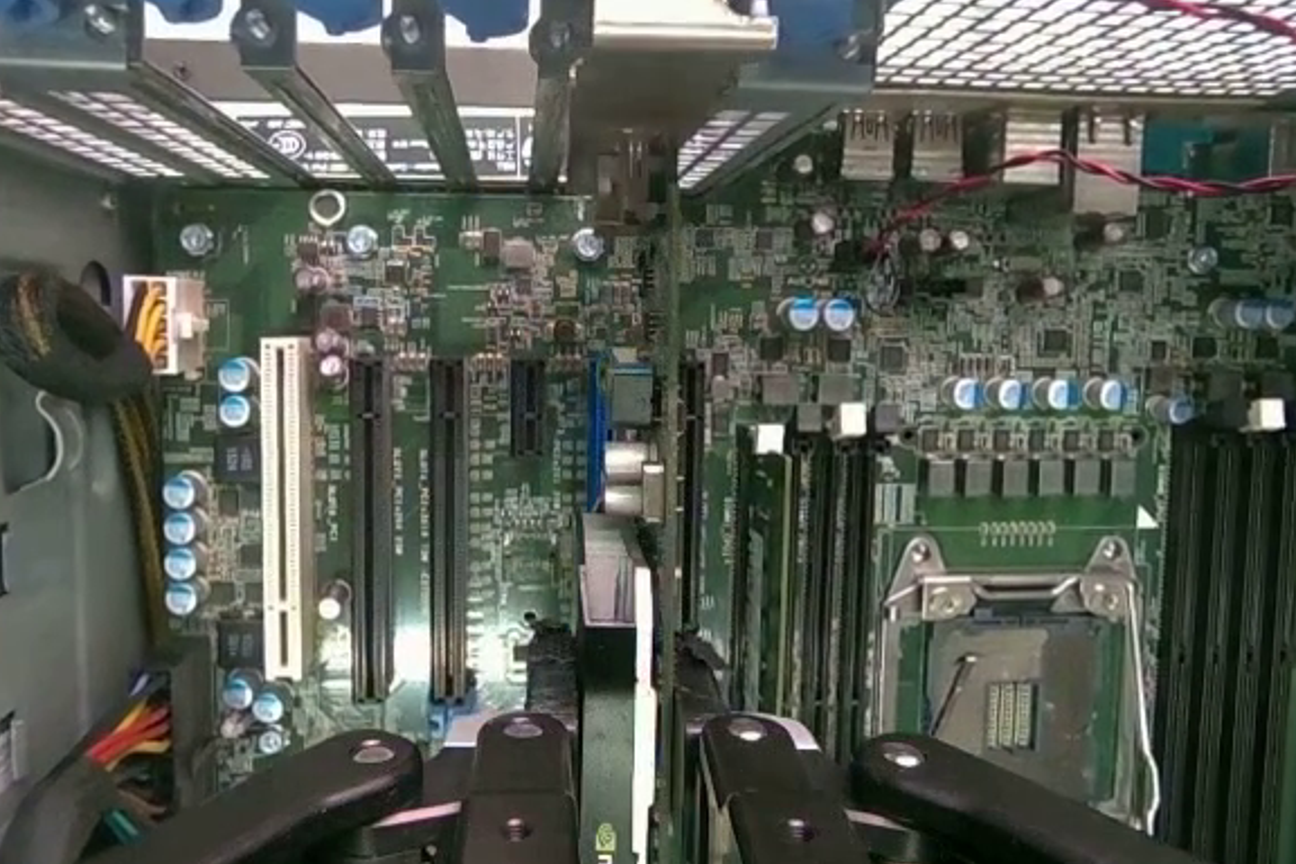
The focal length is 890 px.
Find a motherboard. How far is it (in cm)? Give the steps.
Location: (901, 421)
Edge pixels: (163, 436), (1170, 485)
Apparent size = √((1170 − 163)² + (485 − 436)²) = 1008 px
Physical size ≈ 27.5 cm
Distance = focal length × physical size / apparent size = 890 × 27.5 / 1008 = 24.3 cm
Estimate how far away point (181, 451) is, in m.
0.23
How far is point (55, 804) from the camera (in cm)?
17.6
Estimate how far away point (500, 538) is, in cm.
23.5
